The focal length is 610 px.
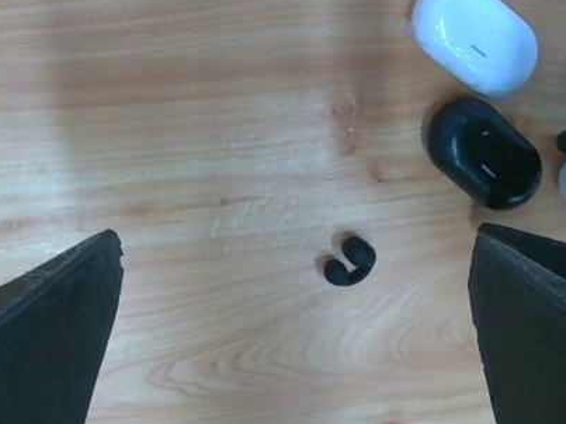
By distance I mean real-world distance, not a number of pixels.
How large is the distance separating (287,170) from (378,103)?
56 mm

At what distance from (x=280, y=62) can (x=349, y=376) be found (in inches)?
6.52

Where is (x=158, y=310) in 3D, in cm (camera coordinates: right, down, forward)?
(-5.9, 4.6, 29.1)

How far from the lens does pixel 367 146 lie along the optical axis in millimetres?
297

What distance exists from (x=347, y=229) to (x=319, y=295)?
36 millimetres

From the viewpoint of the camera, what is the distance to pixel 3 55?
25.2 cm

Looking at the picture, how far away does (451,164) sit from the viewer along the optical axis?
11.35 inches

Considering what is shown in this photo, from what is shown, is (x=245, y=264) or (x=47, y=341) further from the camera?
(x=245, y=264)

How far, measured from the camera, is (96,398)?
294 mm

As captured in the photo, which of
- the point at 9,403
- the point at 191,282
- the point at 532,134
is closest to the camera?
the point at 9,403

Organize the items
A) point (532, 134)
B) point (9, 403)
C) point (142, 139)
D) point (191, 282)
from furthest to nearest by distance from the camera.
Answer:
point (532, 134) > point (191, 282) > point (142, 139) > point (9, 403)

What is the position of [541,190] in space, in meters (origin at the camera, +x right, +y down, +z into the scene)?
(0.140, -0.012, 0.324)

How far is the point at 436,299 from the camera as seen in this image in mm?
324

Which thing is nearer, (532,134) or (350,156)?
(350,156)

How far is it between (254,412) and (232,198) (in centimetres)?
11.1

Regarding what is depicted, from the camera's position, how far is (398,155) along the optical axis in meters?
0.301

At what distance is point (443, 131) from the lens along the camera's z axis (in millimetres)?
286

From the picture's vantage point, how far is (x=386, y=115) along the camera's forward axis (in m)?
0.296

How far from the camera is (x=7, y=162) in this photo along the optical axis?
0.261 m

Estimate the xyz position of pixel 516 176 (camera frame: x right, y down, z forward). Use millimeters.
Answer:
(114, -18, 292)

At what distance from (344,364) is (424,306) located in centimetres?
5.2

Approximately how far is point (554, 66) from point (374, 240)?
5.20 inches
